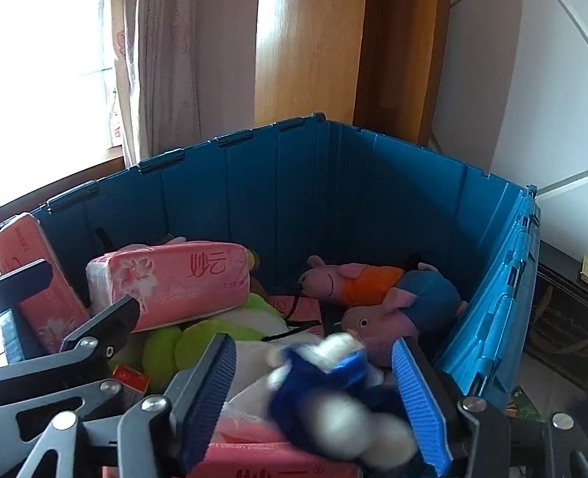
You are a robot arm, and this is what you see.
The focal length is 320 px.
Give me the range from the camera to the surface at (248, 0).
Roughly 86.3 cm.
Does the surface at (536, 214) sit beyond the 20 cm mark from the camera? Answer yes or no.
yes
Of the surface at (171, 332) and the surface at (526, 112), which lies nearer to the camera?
The surface at (171, 332) is closest.
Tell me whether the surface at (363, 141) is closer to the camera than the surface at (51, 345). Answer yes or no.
no
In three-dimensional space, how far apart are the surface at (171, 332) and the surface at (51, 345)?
Close to 10.3 cm.
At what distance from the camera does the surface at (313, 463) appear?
About 10.8 cm.
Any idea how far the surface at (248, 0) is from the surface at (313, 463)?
Somewhere around 118.4 cm.
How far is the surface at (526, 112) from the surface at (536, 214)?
Just about 27.3 cm.
